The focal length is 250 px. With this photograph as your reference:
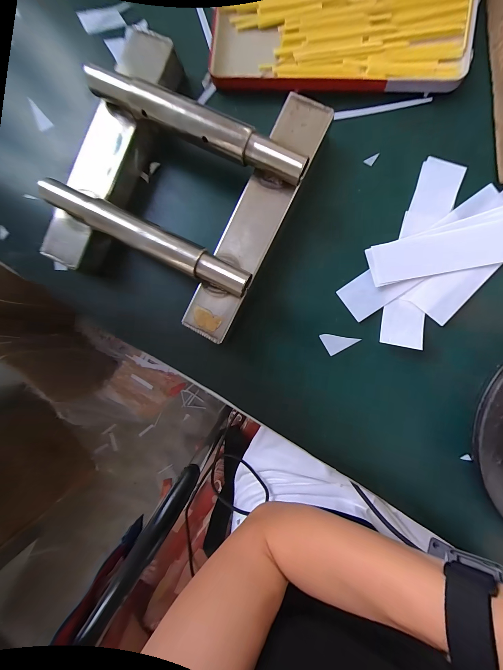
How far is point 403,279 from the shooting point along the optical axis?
0.205 m

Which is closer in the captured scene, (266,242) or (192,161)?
(266,242)

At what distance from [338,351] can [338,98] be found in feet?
0.682

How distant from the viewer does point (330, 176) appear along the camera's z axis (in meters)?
0.217

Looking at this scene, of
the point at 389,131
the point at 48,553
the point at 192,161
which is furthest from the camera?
the point at 48,553

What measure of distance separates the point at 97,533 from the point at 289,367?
1208 millimetres

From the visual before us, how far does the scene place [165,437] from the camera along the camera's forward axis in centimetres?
97.6

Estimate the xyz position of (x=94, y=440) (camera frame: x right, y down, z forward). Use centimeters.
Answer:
(-58.5, 39.9, 93.4)

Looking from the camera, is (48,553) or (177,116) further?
(48,553)

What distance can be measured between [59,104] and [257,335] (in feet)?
3.060

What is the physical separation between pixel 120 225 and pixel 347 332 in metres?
0.203

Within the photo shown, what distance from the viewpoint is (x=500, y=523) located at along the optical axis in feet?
0.625

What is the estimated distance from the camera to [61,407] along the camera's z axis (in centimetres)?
54.2

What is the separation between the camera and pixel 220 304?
20.4cm

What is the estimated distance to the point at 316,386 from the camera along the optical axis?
224 millimetres

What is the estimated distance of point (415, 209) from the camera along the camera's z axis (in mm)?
205

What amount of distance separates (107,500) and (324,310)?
1199mm

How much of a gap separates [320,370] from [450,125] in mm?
225

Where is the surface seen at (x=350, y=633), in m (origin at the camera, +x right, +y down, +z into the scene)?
(0.090, 0.271, 0.220)

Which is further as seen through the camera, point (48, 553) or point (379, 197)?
point (48, 553)

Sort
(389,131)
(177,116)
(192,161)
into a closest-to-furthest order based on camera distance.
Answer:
(177,116) < (389,131) < (192,161)

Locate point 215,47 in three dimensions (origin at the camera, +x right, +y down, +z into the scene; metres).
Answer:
(-0.030, -0.247, 0.221)

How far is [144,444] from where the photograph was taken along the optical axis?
3.189ft
